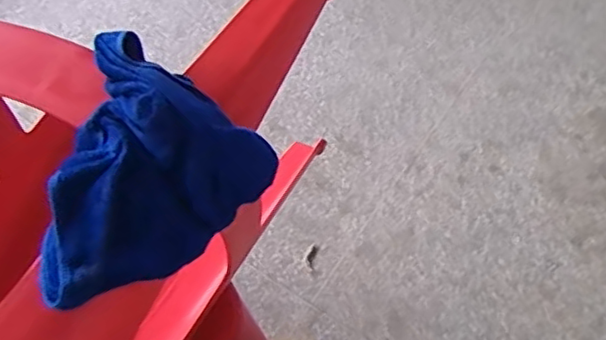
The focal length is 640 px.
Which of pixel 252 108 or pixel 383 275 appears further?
pixel 383 275

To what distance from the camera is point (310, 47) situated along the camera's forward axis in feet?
5.634

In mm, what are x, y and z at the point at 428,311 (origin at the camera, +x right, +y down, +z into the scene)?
(258, 291, 1307)

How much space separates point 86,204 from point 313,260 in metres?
0.942

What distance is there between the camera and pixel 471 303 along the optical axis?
4.315ft

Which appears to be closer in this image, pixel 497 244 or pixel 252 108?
pixel 252 108

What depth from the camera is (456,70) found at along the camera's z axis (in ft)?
5.401

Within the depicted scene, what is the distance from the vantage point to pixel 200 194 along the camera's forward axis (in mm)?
505

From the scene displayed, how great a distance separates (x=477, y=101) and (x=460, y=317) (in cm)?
57.4

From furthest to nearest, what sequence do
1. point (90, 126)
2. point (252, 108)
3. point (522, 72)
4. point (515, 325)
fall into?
point (522, 72)
point (515, 325)
point (252, 108)
point (90, 126)

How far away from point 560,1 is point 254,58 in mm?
1490

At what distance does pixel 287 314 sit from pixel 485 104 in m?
0.730

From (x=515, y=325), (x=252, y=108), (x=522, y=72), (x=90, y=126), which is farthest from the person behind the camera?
(x=522, y=72)

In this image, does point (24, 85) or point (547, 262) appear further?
point (547, 262)

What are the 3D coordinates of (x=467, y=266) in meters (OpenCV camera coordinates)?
(0.350, 0.205, 1.353)

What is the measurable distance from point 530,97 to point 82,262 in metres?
1.373

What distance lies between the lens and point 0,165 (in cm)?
80.8

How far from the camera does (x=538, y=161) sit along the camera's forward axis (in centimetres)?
149.3

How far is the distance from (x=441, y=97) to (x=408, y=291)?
0.528 metres

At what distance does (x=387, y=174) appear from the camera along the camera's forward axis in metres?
1.492

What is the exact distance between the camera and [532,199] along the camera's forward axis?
4.719ft

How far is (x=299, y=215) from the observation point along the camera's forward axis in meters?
1.445

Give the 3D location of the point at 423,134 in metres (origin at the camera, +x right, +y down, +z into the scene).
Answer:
(0.295, -0.087, 1.554)
